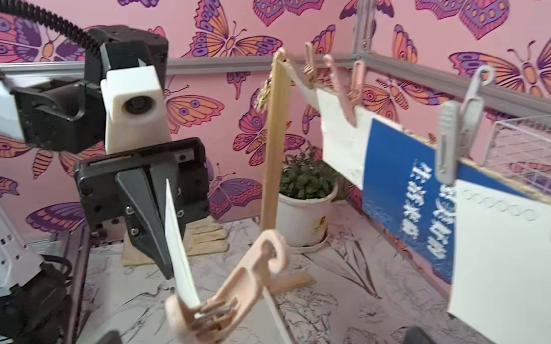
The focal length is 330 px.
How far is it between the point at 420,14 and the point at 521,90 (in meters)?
0.271

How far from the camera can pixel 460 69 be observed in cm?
65.7

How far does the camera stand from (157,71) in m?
0.224

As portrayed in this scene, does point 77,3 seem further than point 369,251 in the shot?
No

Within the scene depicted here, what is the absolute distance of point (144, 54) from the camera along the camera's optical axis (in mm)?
215

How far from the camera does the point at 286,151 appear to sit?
3.166 feet

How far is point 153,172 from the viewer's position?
0.250 metres

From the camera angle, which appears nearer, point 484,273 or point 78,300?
point 484,273

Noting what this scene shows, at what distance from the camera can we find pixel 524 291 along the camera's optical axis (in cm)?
21.4

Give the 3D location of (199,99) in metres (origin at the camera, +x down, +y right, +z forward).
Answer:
(-0.168, -0.189, 0.810)

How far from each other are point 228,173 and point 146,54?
71.1cm

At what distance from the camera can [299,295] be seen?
70.6 centimetres

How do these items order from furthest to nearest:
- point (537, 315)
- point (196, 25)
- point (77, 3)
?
point (196, 25), point (77, 3), point (537, 315)

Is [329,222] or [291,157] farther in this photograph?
[329,222]

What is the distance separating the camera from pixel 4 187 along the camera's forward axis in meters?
0.730

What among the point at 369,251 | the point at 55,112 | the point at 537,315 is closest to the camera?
the point at 537,315

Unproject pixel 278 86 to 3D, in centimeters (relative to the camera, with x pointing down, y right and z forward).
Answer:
(-11.6, 0.2, 48.0)

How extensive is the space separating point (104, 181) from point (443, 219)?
25.6 centimetres

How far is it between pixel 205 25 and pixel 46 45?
328mm

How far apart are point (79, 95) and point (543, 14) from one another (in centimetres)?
65.7

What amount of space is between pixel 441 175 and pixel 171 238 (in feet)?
0.643

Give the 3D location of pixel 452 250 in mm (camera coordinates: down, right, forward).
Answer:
(56, 135, 265)

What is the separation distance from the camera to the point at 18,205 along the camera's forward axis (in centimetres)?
75.7
